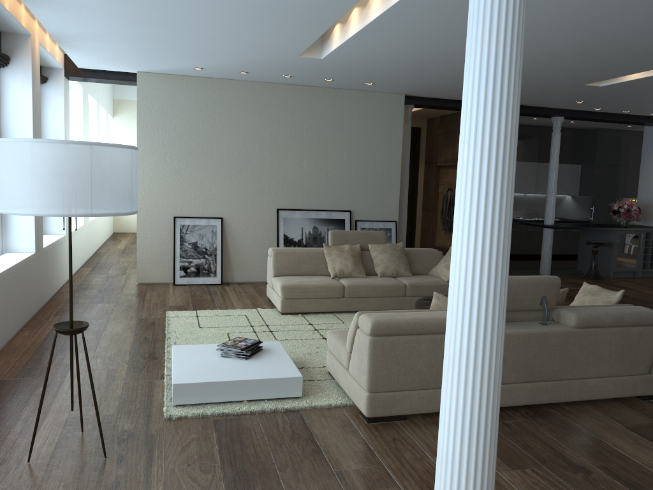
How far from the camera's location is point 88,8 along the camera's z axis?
16.2 ft

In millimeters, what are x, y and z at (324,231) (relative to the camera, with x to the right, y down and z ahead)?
(-35, -213, 8770)

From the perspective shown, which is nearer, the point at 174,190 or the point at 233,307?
the point at 233,307

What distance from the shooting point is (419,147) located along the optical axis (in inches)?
482

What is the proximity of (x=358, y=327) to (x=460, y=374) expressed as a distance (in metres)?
2.26

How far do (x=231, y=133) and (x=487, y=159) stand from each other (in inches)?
279

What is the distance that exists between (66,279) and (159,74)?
10.6 ft

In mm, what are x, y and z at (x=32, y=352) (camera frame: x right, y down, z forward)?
(-2564, 936, 4927)

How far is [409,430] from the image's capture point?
3.66 metres

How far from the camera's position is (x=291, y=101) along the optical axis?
8473mm

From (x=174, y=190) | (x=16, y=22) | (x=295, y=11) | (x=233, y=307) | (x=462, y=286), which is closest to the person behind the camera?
(x=462, y=286)

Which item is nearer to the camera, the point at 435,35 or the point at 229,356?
the point at 229,356

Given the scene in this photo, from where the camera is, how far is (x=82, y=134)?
964 centimetres

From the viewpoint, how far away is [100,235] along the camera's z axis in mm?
12178

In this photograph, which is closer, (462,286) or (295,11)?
(462,286)

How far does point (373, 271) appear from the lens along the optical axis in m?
7.33

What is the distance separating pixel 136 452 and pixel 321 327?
303 cm

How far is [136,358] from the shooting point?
191 inches

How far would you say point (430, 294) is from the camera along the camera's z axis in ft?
23.0

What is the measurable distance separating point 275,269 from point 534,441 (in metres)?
4.05

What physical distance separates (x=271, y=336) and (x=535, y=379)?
2598mm

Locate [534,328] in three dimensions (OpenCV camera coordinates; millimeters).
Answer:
(1492, 596, 4052)

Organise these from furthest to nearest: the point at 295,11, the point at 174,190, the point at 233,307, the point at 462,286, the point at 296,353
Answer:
the point at 174,190 > the point at 233,307 > the point at 296,353 > the point at 295,11 > the point at 462,286
